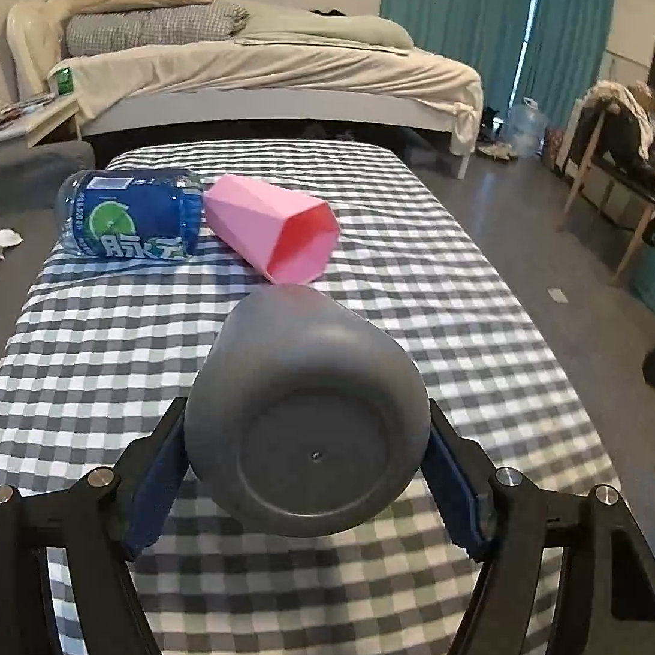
[request] Assuming the lens faces north, is the blue bottle at (132,222) east or west of the grey cup at (305,413)?
[reply] West
[request] Which wording, farther from or closer to, turns 'the blue bottle at (132,222) is ___ the lens than the grey cup at (305,413)' into a correct statement?
[reply] Farther from
[request] If the pink faceted cup at (274,228) is towed to the left on screen, is it being pulled toward the blue bottle at (132,222)?
[reply] Yes
[request] If two balls were rolled at equal speed straight from the camera, one to the pink faceted cup at (274,228) and one to the grey cup at (305,413), which object would be hit first, the pink faceted cup at (274,228) or the grey cup at (305,413)?
[reply] The grey cup
[request] Scanning the photo bottom row first and moving up, which gets encountered later, the blue bottle at (132,222) or the grey cup at (305,413)?
[reply] The blue bottle
